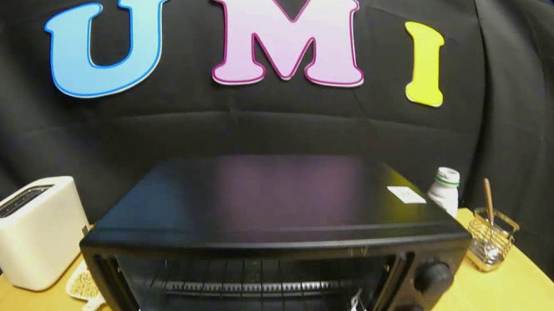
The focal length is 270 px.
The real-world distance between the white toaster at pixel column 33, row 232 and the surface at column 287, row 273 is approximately 0.388 m.
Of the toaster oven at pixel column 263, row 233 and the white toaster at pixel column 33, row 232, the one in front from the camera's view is the toaster oven.
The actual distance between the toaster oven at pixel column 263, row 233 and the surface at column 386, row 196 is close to 0.139 m.
